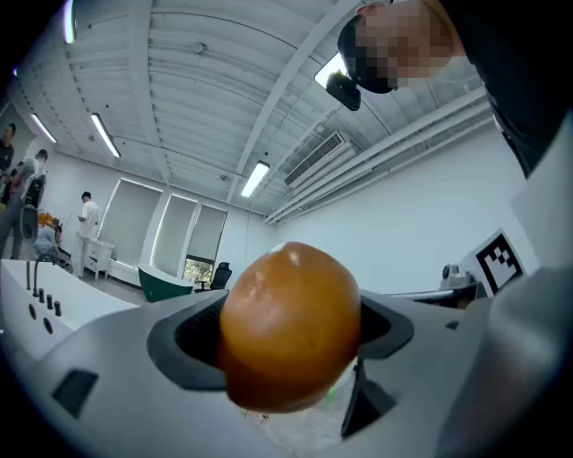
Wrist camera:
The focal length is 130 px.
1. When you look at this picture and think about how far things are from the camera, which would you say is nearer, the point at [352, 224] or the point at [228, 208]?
The point at [352, 224].
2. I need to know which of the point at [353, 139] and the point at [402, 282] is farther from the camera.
The point at [353, 139].
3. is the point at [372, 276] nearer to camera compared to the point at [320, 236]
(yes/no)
Yes.
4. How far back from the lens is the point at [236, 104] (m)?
~1.2 m.
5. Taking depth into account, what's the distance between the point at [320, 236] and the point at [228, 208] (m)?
~2.6 m.
